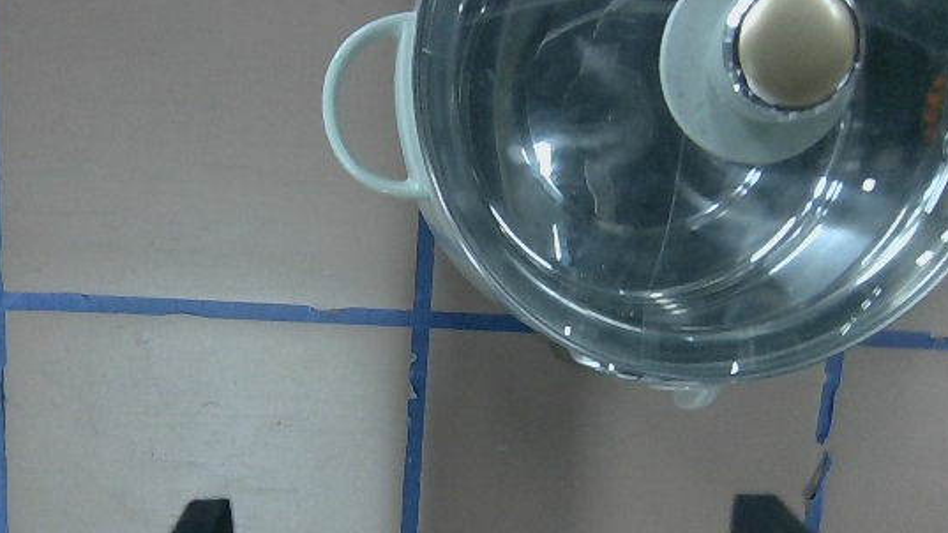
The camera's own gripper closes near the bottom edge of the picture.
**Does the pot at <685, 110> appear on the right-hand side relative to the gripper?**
Yes.

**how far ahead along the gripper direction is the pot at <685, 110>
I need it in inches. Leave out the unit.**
5.8

